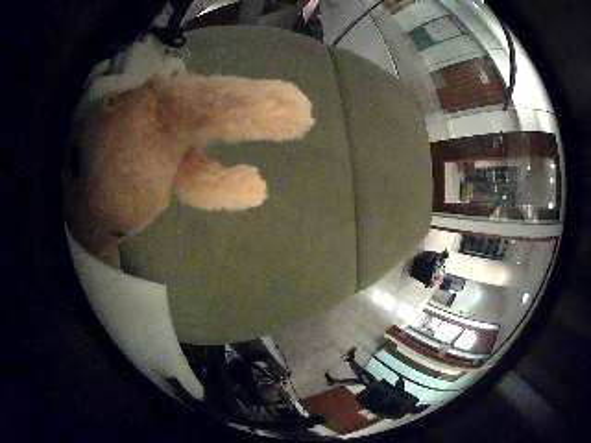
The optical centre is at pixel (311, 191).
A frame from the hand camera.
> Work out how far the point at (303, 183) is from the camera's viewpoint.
About 244 millimetres
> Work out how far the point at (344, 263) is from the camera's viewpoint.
About 295 millimetres
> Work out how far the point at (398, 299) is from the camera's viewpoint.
About 1384 millimetres
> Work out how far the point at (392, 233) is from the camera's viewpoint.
About 384 millimetres
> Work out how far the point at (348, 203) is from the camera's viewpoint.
About 292 millimetres
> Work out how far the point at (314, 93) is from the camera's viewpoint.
About 249 millimetres
